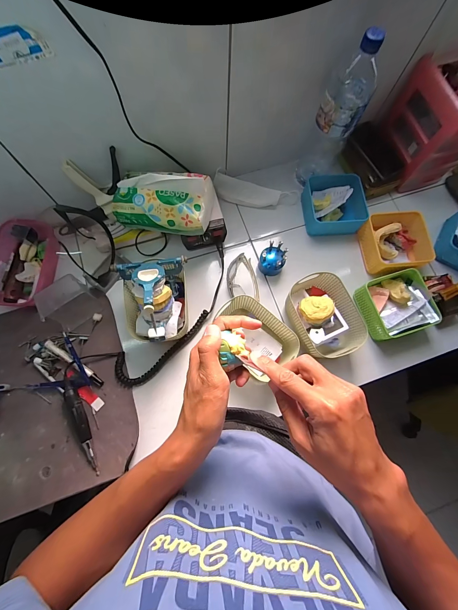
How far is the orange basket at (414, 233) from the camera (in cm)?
64.9
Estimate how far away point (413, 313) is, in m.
0.581
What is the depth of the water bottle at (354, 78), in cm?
49.7
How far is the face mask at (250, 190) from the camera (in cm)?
68.5
